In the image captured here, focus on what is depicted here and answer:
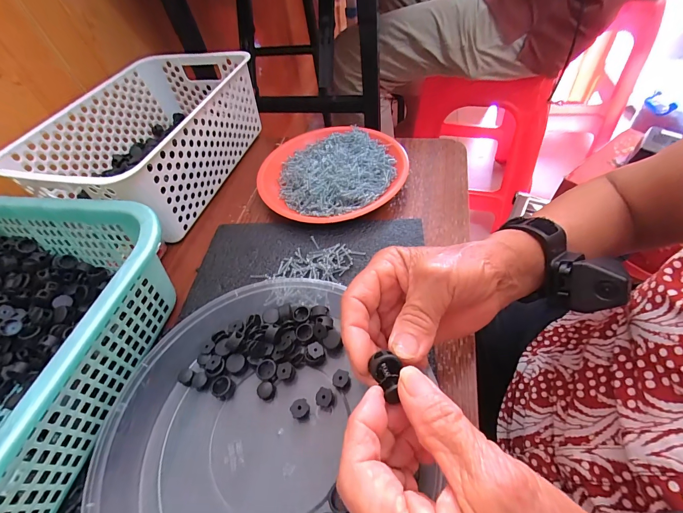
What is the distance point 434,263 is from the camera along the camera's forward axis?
0.195m

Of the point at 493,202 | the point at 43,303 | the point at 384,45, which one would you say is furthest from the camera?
the point at 493,202

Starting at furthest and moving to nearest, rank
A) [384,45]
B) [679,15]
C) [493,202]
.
1. [679,15]
2. [493,202]
3. [384,45]

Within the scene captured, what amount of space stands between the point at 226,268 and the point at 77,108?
1.051ft

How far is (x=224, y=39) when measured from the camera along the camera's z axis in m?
0.665

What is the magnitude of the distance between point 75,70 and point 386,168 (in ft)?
1.627

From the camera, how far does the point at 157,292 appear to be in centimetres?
29.3

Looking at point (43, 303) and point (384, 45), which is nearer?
point (43, 303)

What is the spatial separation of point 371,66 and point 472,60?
20.4cm

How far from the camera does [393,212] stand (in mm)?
382

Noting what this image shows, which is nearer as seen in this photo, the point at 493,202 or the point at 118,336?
the point at 118,336

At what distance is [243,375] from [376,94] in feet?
2.379

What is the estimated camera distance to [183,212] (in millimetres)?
385

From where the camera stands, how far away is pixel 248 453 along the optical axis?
23.6cm

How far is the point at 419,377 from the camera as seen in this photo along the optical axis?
16.1 cm

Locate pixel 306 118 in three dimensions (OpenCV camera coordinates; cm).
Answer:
(-7.1, -28.5, 65.4)

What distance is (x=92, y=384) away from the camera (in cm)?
23.8

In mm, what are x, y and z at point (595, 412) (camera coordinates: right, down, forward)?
(192, 117, 240)

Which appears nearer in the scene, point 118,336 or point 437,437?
point 437,437

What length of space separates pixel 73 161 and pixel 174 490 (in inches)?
16.92

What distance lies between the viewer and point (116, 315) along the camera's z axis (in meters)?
0.246

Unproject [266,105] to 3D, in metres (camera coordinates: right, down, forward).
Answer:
(-0.151, -0.303, 0.640)

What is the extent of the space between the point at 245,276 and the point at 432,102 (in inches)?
33.97
